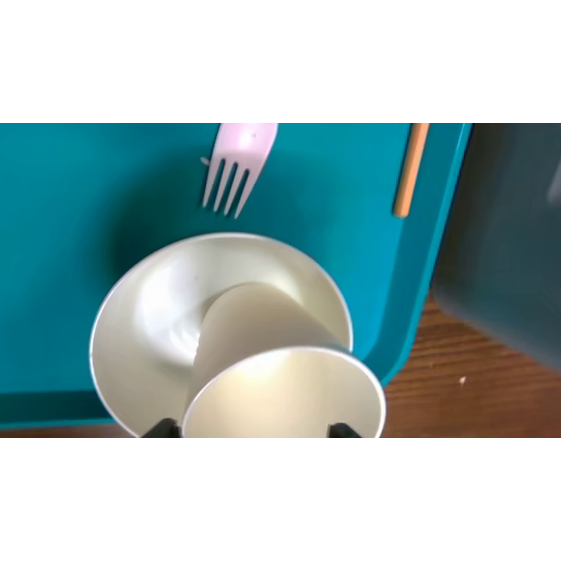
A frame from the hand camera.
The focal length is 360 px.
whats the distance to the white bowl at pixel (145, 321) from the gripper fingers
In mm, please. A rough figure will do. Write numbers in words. One hundred millimetres
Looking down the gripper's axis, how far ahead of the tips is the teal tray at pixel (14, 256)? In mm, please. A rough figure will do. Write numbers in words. Ninety-six millimetres
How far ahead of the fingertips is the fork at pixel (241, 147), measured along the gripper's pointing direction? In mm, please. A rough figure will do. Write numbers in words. One hundred eight millimetres
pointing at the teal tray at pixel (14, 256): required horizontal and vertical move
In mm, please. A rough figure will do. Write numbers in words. One hundred eighteen millimetres to the left, twenty millimetres up
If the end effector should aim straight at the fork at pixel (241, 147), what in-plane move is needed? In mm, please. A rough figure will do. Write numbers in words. Six millimetres to the left, sixty-nine millimetres up
